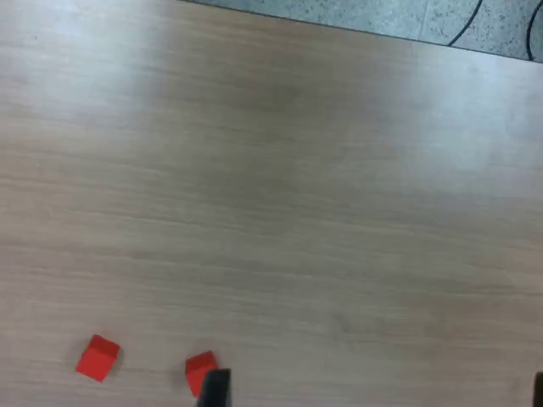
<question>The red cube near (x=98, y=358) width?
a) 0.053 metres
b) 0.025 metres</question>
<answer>b</answer>
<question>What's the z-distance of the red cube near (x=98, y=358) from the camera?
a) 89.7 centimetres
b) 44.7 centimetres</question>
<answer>b</answer>
